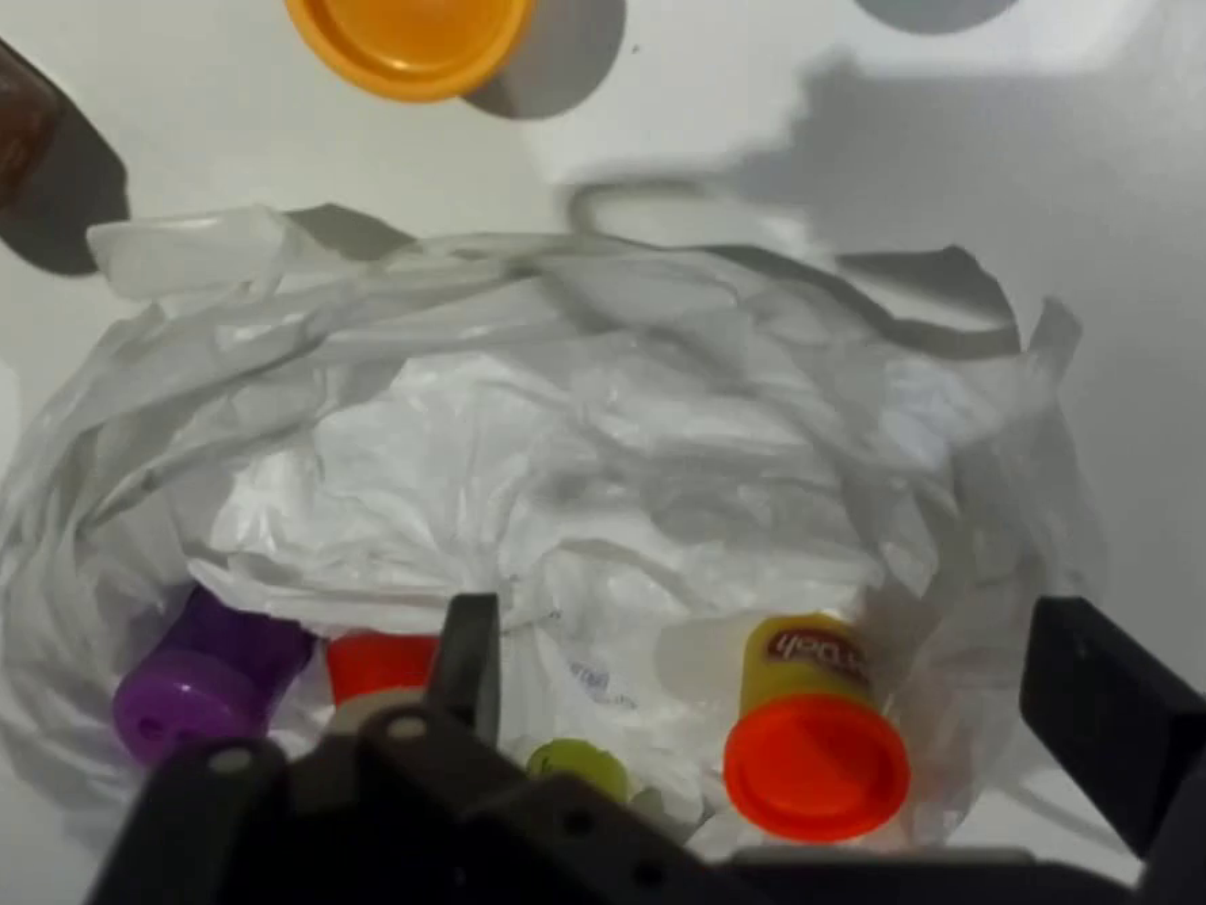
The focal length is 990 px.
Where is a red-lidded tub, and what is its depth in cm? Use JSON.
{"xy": [817, 768], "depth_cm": 27.6}
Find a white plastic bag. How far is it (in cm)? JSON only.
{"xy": [587, 420], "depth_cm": 28.3}
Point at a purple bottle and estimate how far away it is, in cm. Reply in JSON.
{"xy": [202, 676], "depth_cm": 29.3}
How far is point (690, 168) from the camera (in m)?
0.25
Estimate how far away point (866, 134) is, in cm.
24.4
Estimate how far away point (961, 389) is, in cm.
21.3
